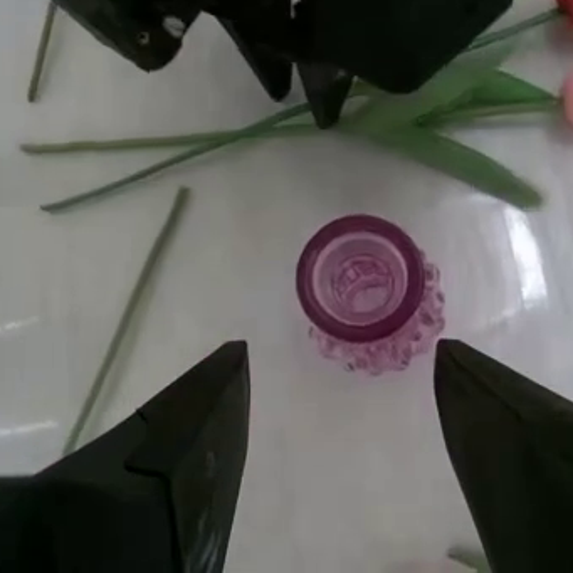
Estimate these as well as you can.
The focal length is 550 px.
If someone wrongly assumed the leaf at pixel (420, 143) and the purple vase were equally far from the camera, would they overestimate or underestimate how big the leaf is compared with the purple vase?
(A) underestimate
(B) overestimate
(A)
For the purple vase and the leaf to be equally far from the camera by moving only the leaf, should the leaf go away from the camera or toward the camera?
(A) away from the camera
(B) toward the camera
(B)
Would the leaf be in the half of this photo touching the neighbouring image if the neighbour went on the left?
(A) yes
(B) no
(B)
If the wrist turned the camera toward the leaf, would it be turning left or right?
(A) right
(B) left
(A)
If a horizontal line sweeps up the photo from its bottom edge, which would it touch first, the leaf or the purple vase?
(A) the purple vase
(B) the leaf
(A)
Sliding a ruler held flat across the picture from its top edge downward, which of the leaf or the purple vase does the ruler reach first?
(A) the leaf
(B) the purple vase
(A)
